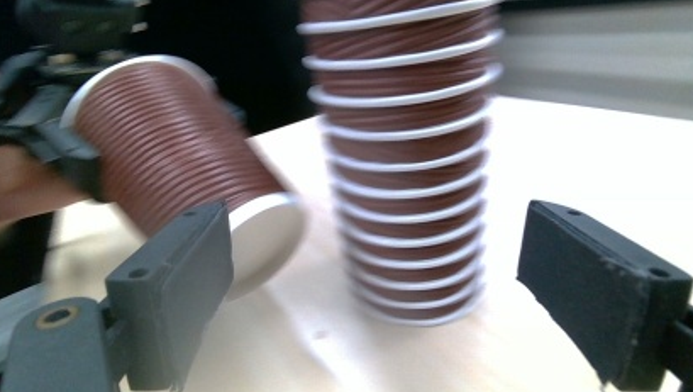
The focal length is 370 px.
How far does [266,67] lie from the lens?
3.585ft

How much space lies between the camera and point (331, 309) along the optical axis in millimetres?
227

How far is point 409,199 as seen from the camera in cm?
17.0

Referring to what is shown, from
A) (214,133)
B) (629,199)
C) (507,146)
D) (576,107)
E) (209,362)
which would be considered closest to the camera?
(214,133)

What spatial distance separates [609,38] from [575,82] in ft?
0.58

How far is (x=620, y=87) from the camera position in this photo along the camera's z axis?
49.19 inches

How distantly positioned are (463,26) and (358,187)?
8.1cm

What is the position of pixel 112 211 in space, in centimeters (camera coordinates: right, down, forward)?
(-26.2, 1.7, 40.9)

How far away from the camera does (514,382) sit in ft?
0.56

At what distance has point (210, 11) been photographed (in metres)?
1.01

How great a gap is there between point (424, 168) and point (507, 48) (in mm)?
1625

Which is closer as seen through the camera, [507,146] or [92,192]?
[92,192]

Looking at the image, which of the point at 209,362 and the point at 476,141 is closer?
the point at 476,141

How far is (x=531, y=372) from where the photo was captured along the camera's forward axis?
0.17 m

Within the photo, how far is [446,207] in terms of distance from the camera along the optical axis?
173 mm

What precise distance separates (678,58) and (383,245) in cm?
140.2

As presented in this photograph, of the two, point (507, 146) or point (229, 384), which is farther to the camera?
point (507, 146)

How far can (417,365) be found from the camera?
0.18m

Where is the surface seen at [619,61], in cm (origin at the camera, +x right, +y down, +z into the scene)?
(91.0, -44.6, 122.5)

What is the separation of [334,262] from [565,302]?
199mm

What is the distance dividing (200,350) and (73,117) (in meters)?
0.14

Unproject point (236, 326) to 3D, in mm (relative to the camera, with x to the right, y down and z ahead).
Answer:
(-68, 80, 225)

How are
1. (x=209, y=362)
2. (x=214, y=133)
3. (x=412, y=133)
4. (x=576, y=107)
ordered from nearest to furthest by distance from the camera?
(x=412, y=133)
(x=214, y=133)
(x=209, y=362)
(x=576, y=107)
